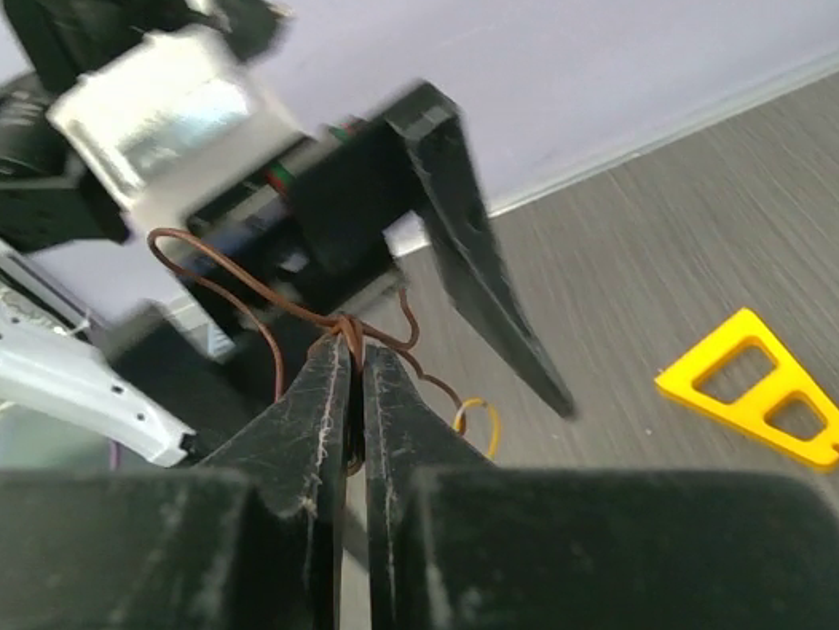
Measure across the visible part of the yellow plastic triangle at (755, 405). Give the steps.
True size ≈ 11.5 cm
Endpoints: (699, 343), (809, 465)
Apparent size = √((809 - 699)² + (465 - 343)²) = 164 px
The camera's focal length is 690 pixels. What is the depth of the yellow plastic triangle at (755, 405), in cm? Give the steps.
Distance from the camera = focal length · true size / apparent size = 690 · 11.5 / 164 = 48.4 cm
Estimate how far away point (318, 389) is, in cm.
11.0
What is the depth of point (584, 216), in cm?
70.1
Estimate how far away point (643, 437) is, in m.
0.540
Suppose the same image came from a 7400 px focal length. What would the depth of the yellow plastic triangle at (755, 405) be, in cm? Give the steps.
Distance from the camera = focal length · true size / apparent size = 7400 · 11.5 / 164 = 518.9 cm
